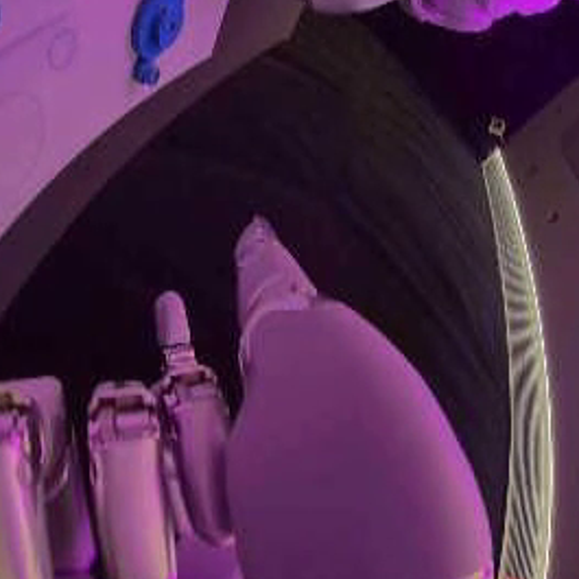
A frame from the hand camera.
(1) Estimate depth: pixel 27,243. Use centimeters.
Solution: I'd say 20 cm.
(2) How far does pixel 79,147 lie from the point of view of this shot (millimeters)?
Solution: Depth: 214 mm.
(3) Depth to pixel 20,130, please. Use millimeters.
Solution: About 137 mm.
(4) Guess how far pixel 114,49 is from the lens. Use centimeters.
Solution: Maybe 19 cm.
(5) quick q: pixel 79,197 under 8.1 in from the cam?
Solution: No
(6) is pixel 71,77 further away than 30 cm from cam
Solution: No
